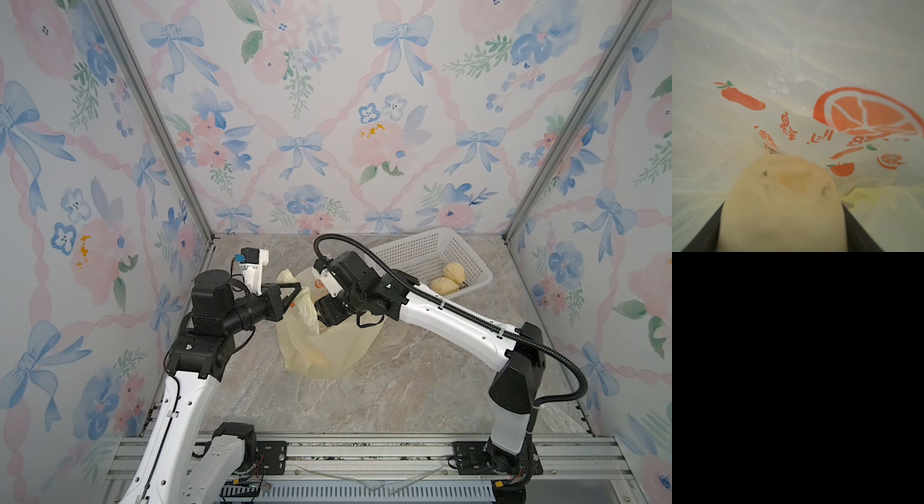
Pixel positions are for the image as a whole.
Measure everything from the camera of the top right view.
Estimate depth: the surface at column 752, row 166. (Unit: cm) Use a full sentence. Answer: The surface at column 752, row 166 lies at roughly 8.2 cm from the camera.
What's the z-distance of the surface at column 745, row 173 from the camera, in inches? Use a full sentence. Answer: The surface at column 745, row 173 sits 3.1 in from the camera.
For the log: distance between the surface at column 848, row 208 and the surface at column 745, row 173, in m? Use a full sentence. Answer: The surface at column 848, row 208 and the surface at column 745, row 173 sit about 0.246 m from each other.
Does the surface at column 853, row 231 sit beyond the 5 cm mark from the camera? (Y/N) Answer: Y
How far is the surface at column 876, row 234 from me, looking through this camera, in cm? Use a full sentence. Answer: Along the camera's viewing axis, the surface at column 876, row 234 is 25.2 cm out.
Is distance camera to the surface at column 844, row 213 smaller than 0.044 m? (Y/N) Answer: N
